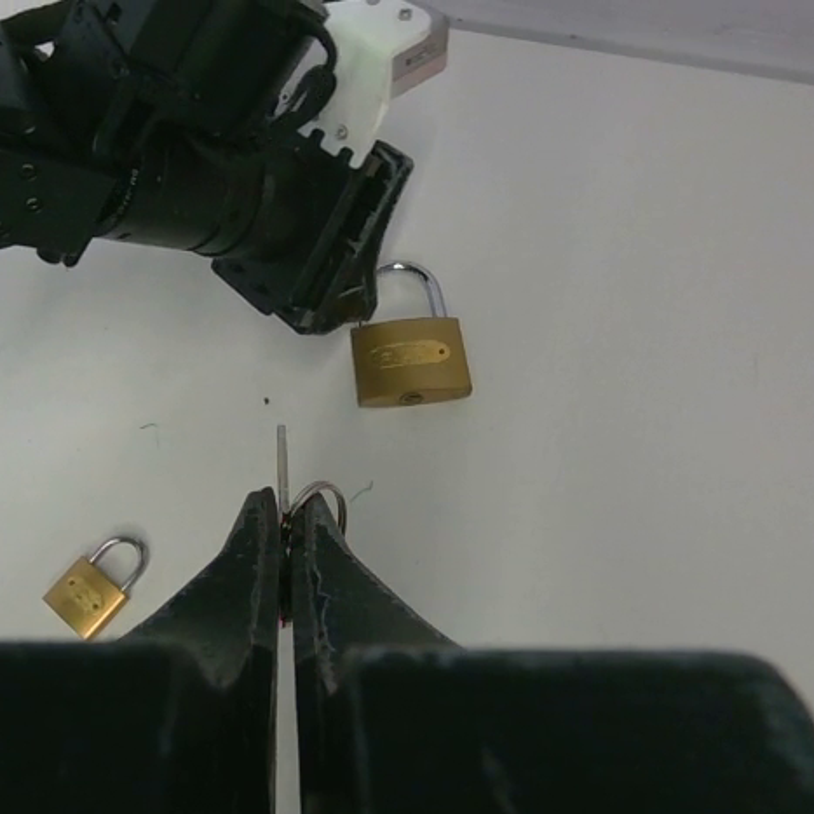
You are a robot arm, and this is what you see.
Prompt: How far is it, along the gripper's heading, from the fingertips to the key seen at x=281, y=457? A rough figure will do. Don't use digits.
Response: Eighteen centimetres

